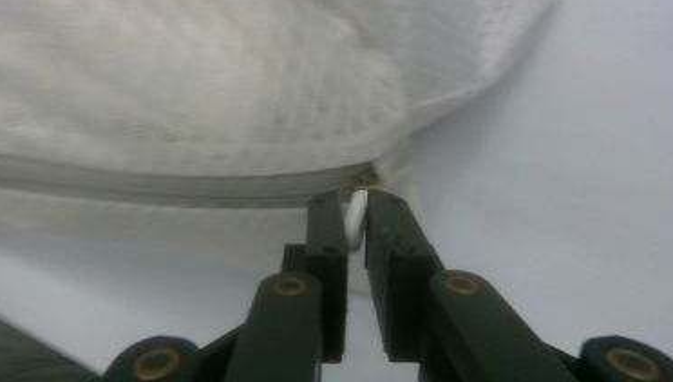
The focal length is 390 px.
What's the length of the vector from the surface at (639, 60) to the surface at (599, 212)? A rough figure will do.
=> 73 mm or so.
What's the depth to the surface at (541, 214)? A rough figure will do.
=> Roughly 185 mm from the viewpoint.
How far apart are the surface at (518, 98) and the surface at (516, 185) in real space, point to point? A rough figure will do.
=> They're about 42 mm apart.
